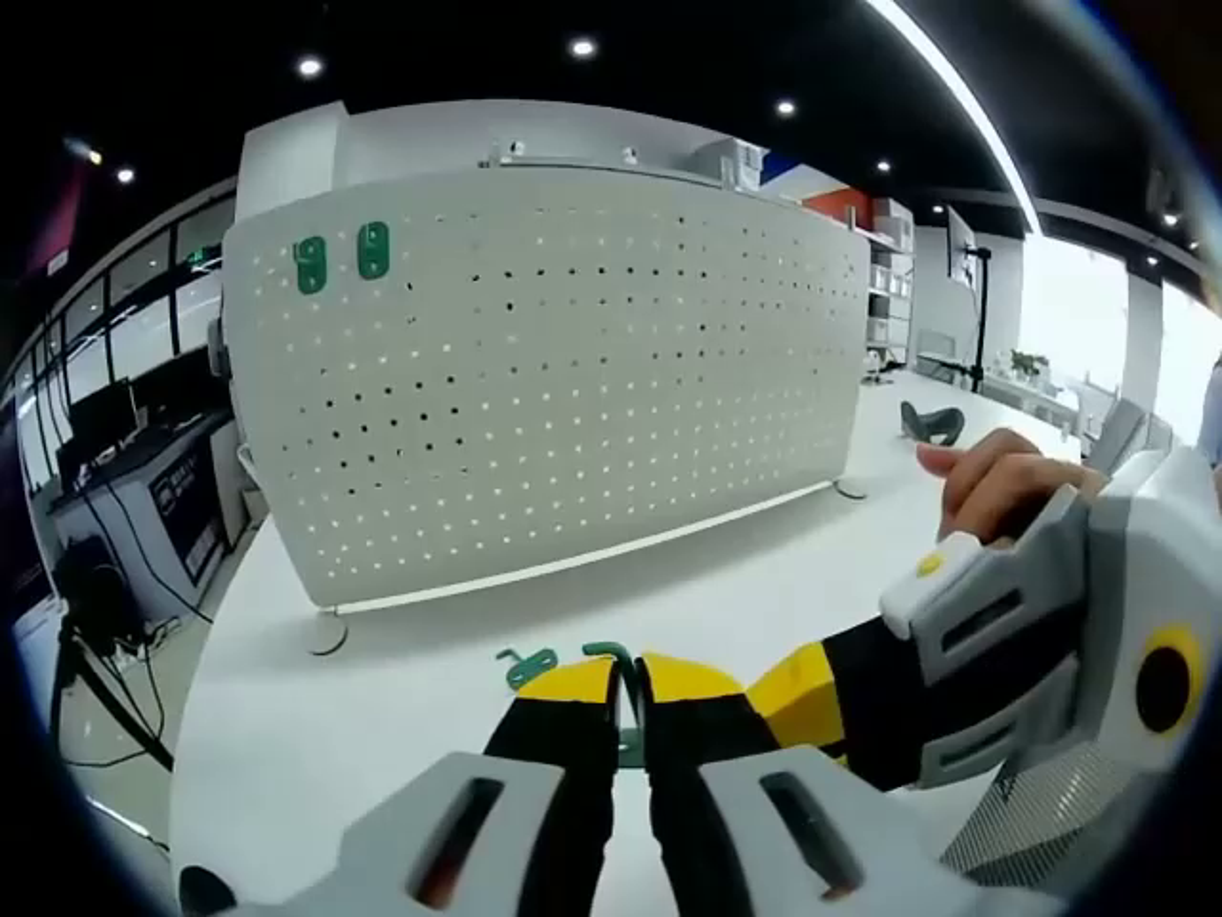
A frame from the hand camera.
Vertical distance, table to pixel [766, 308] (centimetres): 25.0
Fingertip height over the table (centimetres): 16.5
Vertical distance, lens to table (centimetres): 26.3
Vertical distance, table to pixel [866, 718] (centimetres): 17.7
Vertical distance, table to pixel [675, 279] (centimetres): 27.4
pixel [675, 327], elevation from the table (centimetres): 22.9
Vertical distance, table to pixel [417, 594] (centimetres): 0.0
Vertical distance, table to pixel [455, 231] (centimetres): 31.9
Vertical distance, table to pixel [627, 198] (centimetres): 34.7
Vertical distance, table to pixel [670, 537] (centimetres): 0.0
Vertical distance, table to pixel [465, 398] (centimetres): 18.6
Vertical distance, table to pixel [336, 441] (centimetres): 17.2
